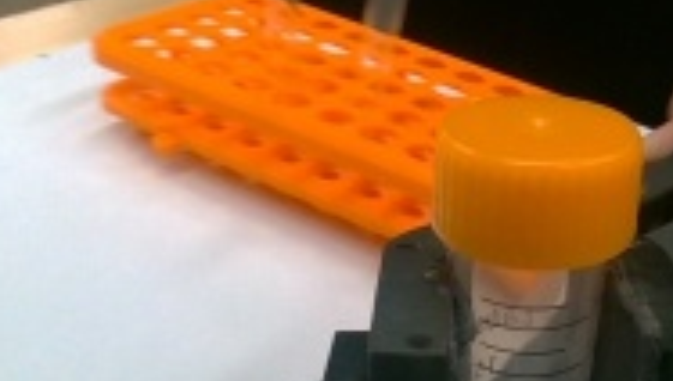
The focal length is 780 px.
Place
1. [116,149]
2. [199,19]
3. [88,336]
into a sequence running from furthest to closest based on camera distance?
1. [199,19]
2. [116,149]
3. [88,336]

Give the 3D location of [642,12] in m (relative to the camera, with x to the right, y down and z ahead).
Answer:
(0.404, -0.235, 1.017)

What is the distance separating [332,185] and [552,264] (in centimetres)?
27.0

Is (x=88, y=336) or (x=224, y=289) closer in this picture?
(x=88, y=336)

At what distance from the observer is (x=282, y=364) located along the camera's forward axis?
0.284 m

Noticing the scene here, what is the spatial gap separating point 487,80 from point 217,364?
8.04 inches

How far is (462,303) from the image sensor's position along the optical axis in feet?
0.299

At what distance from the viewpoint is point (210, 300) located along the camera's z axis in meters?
0.311

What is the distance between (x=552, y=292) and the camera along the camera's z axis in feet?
0.284

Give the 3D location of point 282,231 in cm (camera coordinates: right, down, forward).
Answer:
(-2.3, 1.9, 35.5)

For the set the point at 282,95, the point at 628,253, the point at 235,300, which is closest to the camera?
the point at 628,253

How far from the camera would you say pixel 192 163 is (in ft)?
1.300

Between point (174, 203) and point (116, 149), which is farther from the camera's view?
point (116, 149)

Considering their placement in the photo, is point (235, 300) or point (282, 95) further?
point (282, 95)

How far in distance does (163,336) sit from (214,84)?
0.125 m

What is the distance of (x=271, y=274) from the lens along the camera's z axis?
1.080ft

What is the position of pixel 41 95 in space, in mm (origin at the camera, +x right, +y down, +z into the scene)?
(-154, -49, 445)

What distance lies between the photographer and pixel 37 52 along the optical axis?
53.9 centimetres

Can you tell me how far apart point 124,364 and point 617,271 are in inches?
8.73

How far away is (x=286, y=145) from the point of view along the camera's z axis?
0.375 metres

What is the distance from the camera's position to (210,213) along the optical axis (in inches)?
14.28

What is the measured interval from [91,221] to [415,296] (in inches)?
11.14

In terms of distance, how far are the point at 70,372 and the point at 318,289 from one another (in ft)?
0.324
